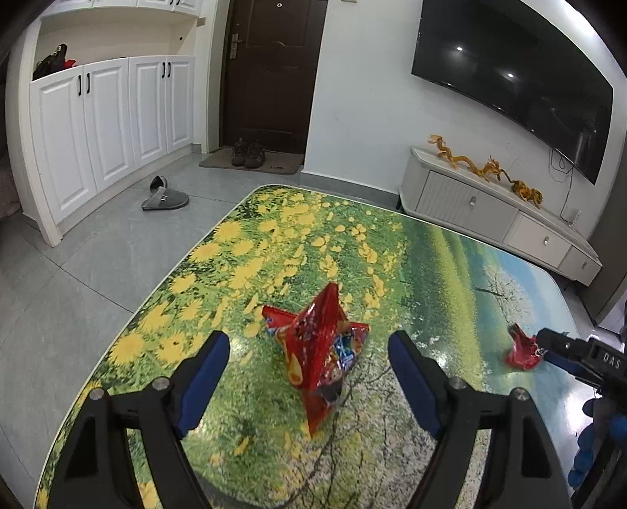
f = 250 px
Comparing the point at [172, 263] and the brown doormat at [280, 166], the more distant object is the brown doormat at [280, 166].
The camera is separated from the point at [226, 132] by 204.3 centimeters.
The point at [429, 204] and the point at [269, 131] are 152.1 centimeters apart.
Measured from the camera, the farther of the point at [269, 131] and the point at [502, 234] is the point at [269, 131].
